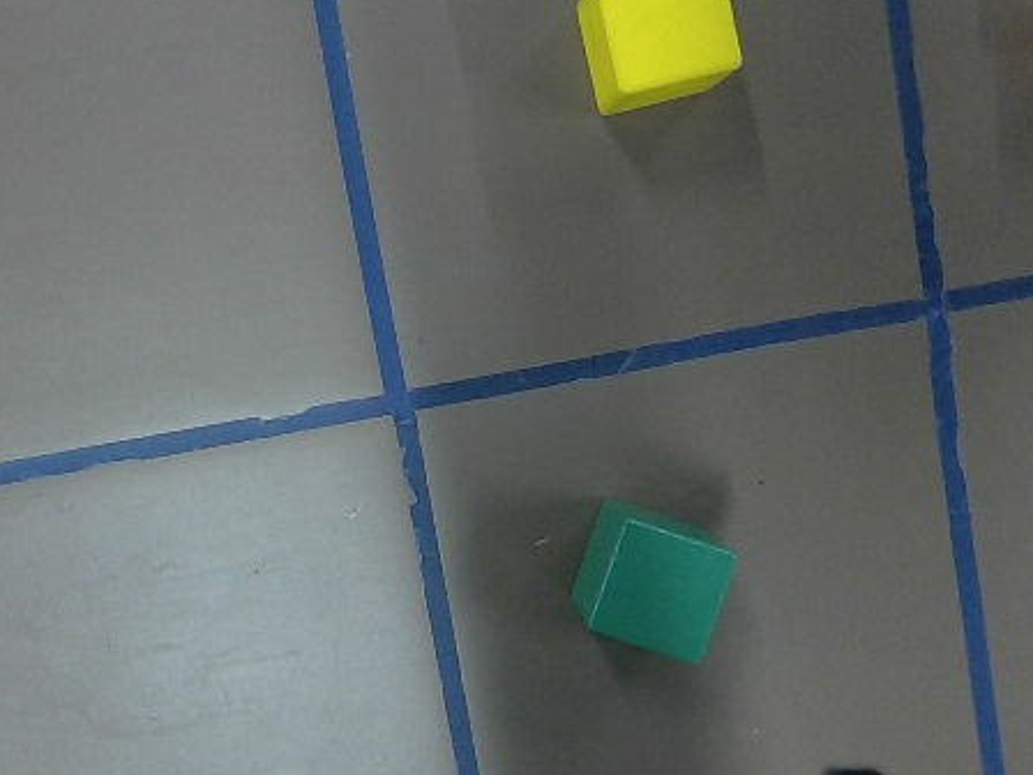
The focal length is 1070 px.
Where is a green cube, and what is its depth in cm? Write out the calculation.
Location: (651, 589)
Opposite edges: (583, 559), (721, 605)
Size in pixels = sqrt((721 - 583)**2 + (605 - 559)**2) = 145 px
Real size ~ 6.0 cm
Distance from the camera = focal length * real size / size in pixels = 1070 * 6.0 / 145 = 44.3 cm
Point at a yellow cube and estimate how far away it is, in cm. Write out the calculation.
Location: (656, 12)
Opposite edges: (585, 46), (733, 9)
Size in pixels = sqrt((733 - 585)**2 + (46 - 9)**2) = 153 px
Real size ~ 5.9 cm
Distance from the camera = focal length * real size / size in pixels = 1070 * 5.9 / 153 = 41.3 cm
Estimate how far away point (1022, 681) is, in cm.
49.0
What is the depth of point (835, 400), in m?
0.477
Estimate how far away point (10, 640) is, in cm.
48.9
